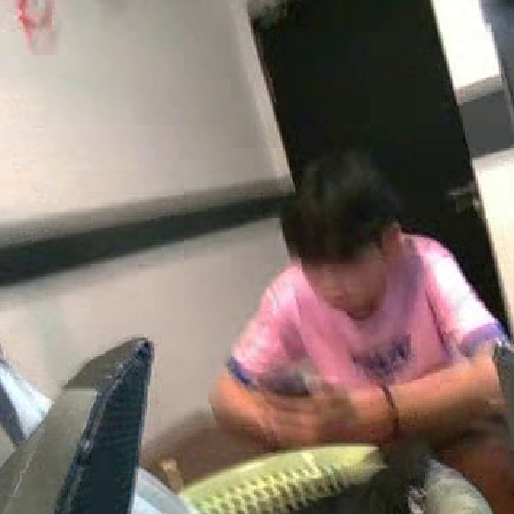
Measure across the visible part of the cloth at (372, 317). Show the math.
True span ≈ 40.4 cm
Edges: (232, 354), (472, 291)
Span in the image = √((472 - 232)² + (354 - 291)²) = 248 px
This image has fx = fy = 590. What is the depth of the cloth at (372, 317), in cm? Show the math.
Depth = focal length × true span / span in the image = 590 × 40.4 / 248 = 96.1 cm
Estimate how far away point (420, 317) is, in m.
0.93
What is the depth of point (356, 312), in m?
0.90
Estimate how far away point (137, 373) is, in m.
0.10
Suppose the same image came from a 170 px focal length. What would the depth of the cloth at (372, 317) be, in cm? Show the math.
Depth = focal length × true span / span in the image = 170 × 40.4 / 248 = 27.7 cm
